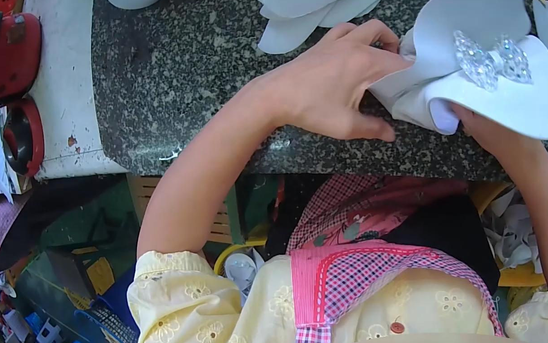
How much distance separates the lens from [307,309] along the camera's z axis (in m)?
0.20

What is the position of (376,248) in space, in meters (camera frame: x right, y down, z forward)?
(0.107, 0.080, 0.267)

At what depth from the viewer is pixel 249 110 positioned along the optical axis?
0.651 ft

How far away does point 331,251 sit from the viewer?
0.27 meters

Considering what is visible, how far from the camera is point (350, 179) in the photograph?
384 mm

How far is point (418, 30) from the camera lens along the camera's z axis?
0.12m

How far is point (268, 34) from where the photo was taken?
209mm

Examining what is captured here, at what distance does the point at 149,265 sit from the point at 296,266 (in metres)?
0.14

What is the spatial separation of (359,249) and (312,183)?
0.552 feet

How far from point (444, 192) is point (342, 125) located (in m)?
0.28

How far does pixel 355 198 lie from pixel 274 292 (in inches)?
8.11

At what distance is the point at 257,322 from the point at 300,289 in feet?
0.16

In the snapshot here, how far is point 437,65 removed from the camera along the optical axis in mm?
129

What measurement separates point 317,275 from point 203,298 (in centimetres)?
10.3

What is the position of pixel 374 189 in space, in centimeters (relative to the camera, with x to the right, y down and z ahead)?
(14.6, 2.5, 38.5)

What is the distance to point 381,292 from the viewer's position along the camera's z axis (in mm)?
226

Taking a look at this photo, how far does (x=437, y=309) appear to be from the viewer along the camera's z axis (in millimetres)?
182

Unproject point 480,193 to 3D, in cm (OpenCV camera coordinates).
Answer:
(58.3, 4.6, 62.7)
